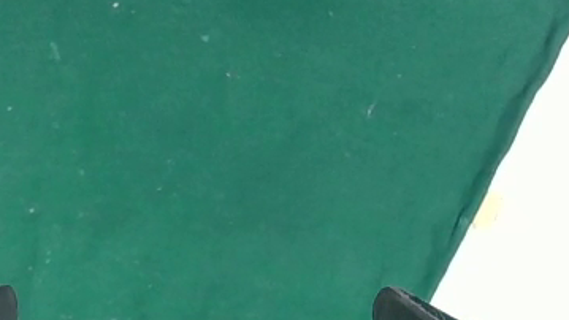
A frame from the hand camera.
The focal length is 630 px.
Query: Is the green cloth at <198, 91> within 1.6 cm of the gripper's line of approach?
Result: no
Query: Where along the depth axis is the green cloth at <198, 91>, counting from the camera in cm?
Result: 25.1 cm
